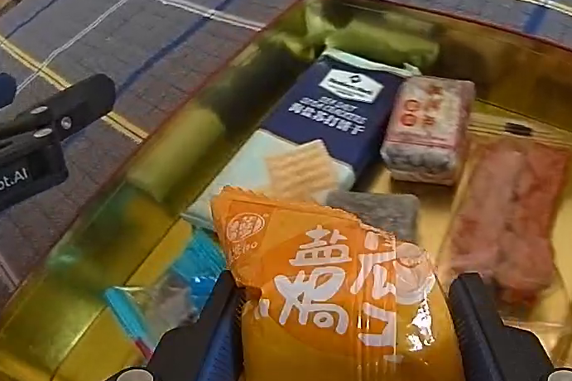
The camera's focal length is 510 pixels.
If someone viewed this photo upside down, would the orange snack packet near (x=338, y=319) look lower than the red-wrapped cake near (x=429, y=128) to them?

no

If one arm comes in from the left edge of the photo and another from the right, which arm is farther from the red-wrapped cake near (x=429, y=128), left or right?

left

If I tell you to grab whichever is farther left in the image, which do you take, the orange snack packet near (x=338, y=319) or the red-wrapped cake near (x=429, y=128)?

the orange snack packet

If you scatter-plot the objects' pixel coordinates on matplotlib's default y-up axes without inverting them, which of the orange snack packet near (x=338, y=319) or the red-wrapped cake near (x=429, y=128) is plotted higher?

the orange snack packet

